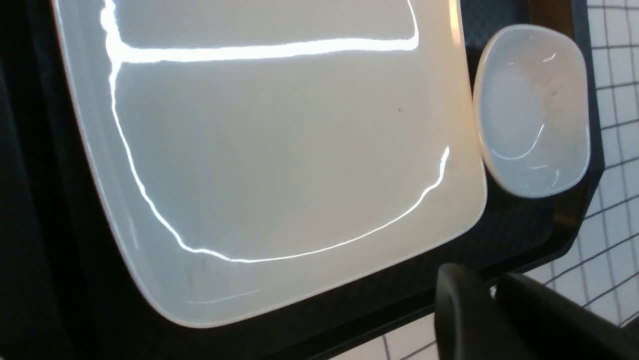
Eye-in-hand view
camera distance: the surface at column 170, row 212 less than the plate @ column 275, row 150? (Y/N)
Y.
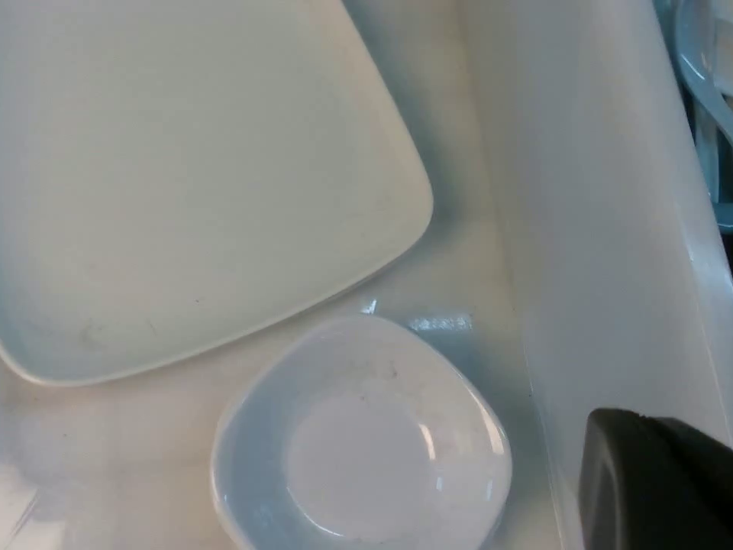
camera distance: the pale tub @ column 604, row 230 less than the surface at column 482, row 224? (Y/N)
Y.
